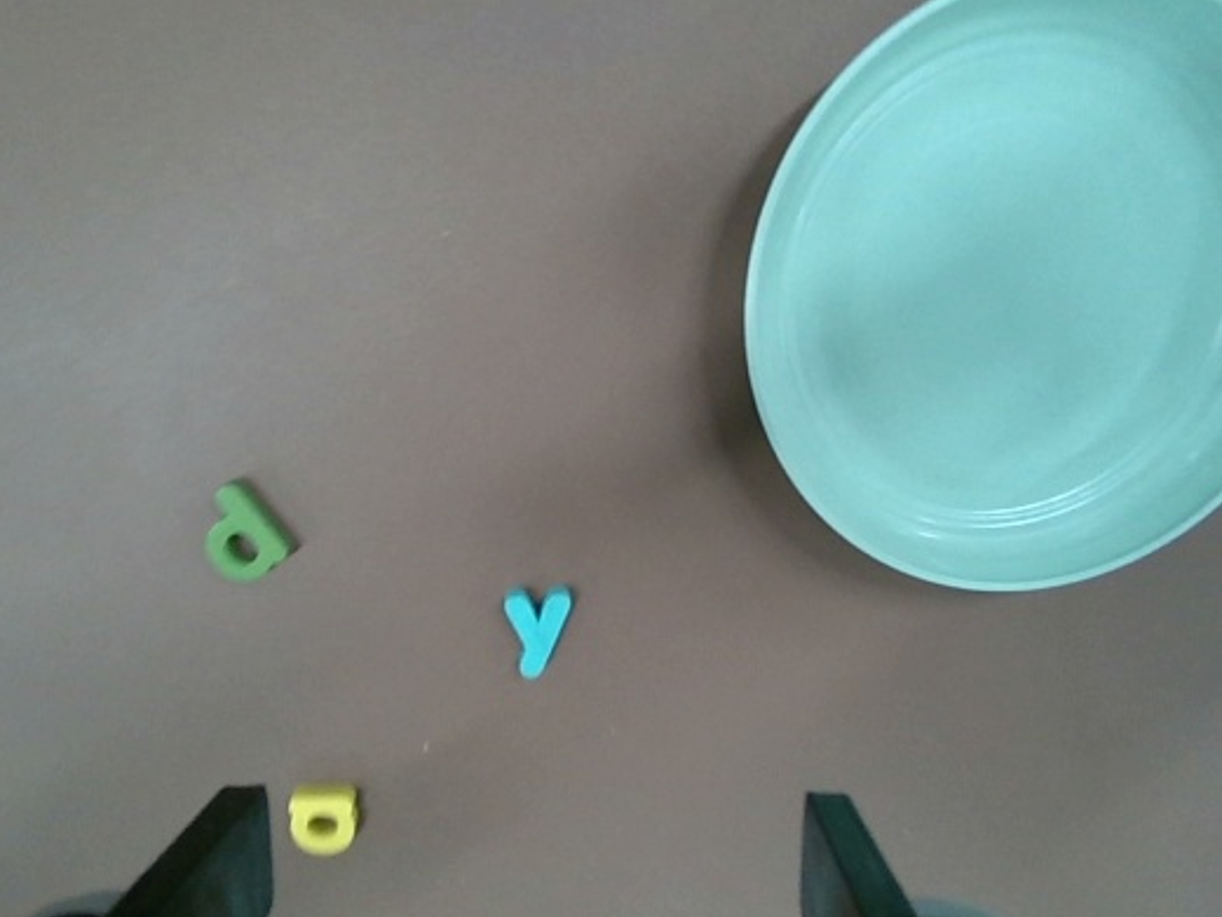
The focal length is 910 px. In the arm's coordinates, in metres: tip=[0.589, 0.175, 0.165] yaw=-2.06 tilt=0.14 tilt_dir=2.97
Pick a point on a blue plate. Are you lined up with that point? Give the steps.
Blue plate: pixel (1049, 256)
Where the gripper would land: (547, 532)
Gap right in the image ≈ 0.172 m
Gap up in the image ≈ 0.095 m
Image right, in the arm's axes = (cos(yaw), sin(yaw)) = (cos(-2.06), sin(-2.06)) = (-0.470, -0.883)
Image up, in the arm's axes = (-sin(yaw), cos(yaw)) = (0.883, -0.470)
Move = gap right × image right + gap up × image up = 0.172 × (-0.470, -0.883) + 0.095 × (0.883, -0.470) = (0.003, -0.197) m
New position = tip + move = (0.589, 0.175) + (0.003, -0.197) = (0.592, -0.022) m
Length of the move = √(0.003² + (-0.197)²) = 0.197 m
Lined up (within 0.02 m)? 0.197 ≥ 0.02, so no
